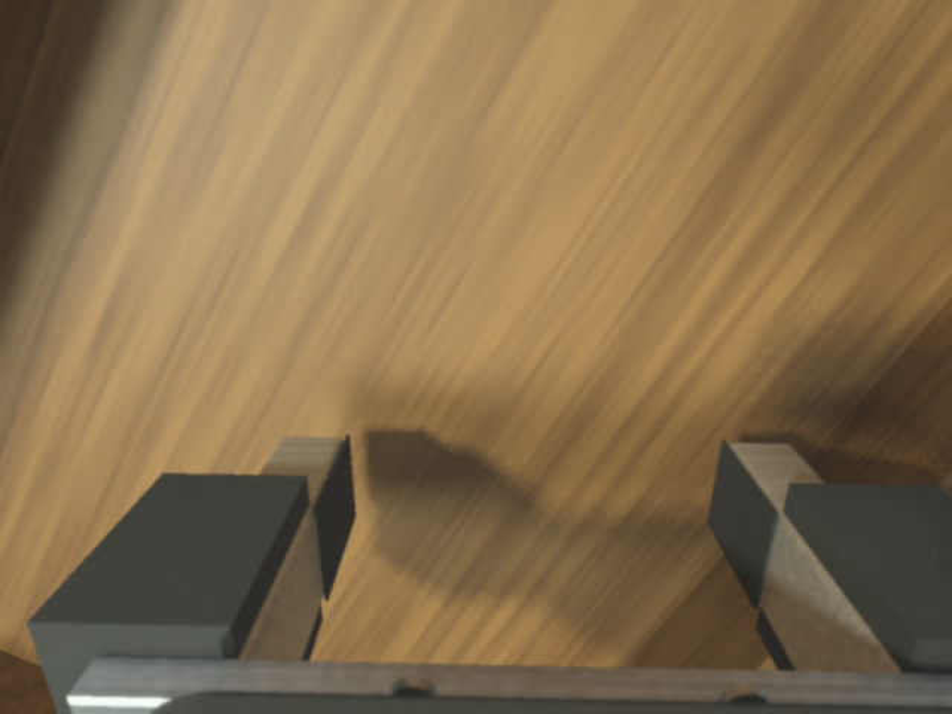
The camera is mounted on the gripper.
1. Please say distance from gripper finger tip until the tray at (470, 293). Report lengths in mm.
The separation between the fingertips and the tray at (470, 293) measures 41 mm.
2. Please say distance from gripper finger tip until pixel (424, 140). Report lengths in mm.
The separation between the fingertips and pixel (424, 140) measures 71 mm.
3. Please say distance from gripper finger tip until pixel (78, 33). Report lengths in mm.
The separation between the fingertips and pixel (78, 33) measures 122 mm.
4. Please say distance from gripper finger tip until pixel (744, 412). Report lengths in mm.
The separation between the fingertips and pixel (744, 412) measures 55 mm.
